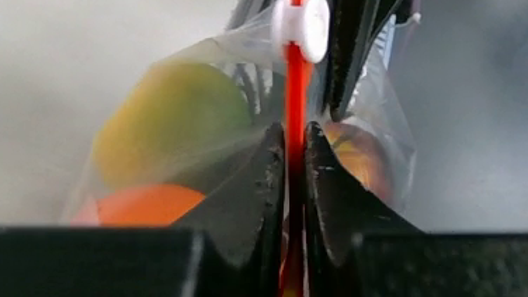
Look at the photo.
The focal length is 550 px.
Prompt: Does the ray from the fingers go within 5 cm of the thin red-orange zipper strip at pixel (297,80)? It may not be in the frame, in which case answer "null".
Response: yes

